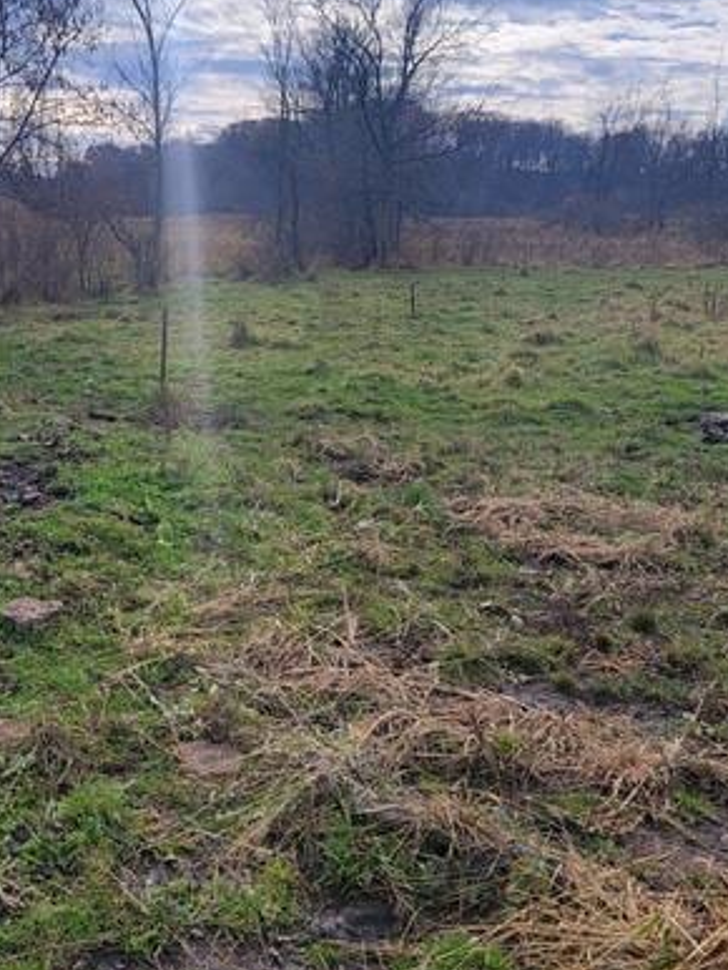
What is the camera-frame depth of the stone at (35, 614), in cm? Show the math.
Edge pixels: (1, 607), (58, 614)
Physical size parallel to the image plane: about 25.9 cm
Size in pixels = sqrt((58 - 1)^2 + (614 - 607)^2) = 57 px
Focal length: about 1050 px
Distance from the camera = focal length * physical size / size in pixels = 1050 * 25.9 / 57 = 477.1 cm
